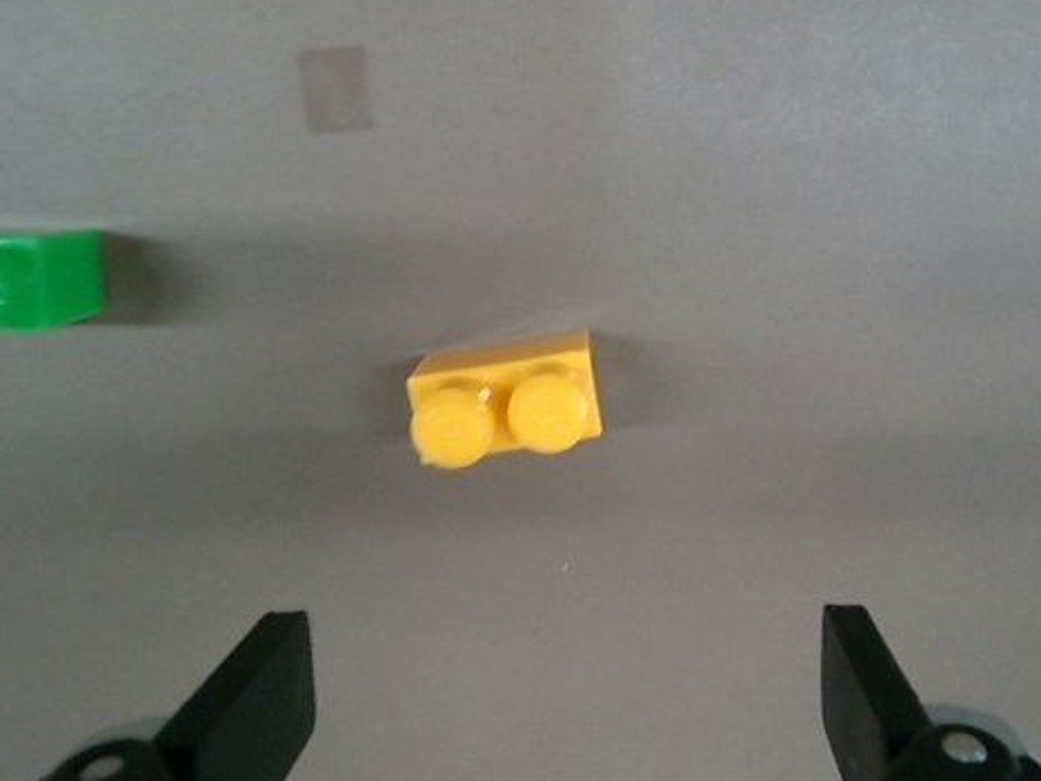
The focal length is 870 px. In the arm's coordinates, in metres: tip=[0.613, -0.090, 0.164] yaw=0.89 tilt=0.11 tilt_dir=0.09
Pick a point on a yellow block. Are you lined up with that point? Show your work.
Yellow block: pixel (521, 394)
Going straight down, the gripper lands at: (566, 429)
Offset right in the picture ~ -0.014 m
Offset up in the picture ~ 0.012 m
Picture right, in the arm's axes = (cos(yaw), sin(yaw)) = (cos(0.89), sin(0.89)) = (0.629, 0.777)
Picture up, in the arm's axes = (-sin(yaw), cos(yaw)) = (-0.777, 0.629)
Move = offset right * picture right + offset up * picture up = -0.014 * (0.629, 0.777) + 0.012 * (-0.777, 0.629) = (-0.018, -0.003) m
Target = tip + move = (0.613, -0.090) + (-0.018, -0.003) = (0.595, -0.093) m
Length of the move = sqrt((-0.018)**2 + (-0.003)**2) = 0.018 m
Lined up (within 0.02 m)? 0.018 < 0.02, so yes
